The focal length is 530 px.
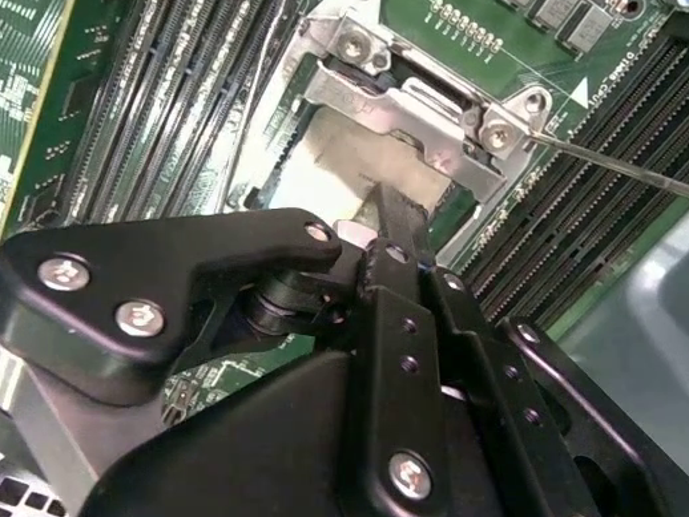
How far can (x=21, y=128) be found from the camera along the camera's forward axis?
15.3 centimetres

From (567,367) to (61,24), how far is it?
130mm

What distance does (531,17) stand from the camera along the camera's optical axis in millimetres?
133

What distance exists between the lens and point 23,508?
0.236 metres

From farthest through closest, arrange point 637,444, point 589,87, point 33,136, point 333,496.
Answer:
point 589,87 → point 33,136 → point 637,444 → point 333,496

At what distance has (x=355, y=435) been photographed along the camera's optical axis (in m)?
0.070

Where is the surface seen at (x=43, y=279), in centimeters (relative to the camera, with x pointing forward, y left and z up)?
(6.9, 3.9, -0.3)

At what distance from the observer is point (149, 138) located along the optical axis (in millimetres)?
151

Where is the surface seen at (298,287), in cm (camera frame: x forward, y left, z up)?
(11.0, 1.0, -0.6)

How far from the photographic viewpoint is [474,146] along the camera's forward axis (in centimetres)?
14.7

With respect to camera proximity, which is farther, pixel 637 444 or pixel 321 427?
pixel 637 444

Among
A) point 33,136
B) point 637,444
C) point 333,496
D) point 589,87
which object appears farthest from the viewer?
point 589,87

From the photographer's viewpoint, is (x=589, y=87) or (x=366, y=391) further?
(x=589, y=87)

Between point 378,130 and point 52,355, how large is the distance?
3.74 inches

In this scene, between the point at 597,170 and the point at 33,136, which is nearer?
the point at 33,136

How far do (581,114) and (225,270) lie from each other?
0.367 feet

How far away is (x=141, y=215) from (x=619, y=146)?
14.4 centimetres

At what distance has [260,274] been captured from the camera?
0.104 meters

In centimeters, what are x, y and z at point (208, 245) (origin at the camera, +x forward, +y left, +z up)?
(9.3, 2.4, 0.2)

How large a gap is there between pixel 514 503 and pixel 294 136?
110 millimetres

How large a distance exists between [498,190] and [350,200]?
0.136 ft

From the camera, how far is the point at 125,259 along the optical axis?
8.0 centimetres

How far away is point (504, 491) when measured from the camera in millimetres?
77
